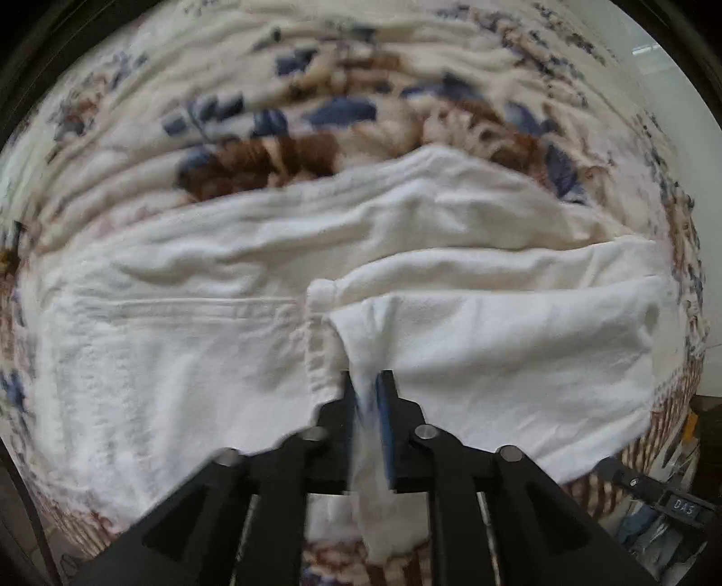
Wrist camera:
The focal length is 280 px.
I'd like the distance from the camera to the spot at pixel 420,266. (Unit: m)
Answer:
Roughly 0.157 m
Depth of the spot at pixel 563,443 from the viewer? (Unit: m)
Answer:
Roughly 0.144 m
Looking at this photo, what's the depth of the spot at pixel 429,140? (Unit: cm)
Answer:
Roughly 16.8 cm
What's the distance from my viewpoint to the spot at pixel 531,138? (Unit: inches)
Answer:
Roughly 7.1 in
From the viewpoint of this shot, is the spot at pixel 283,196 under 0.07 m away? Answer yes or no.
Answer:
No
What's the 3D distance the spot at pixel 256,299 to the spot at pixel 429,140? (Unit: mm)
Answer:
Roughly 157 mm
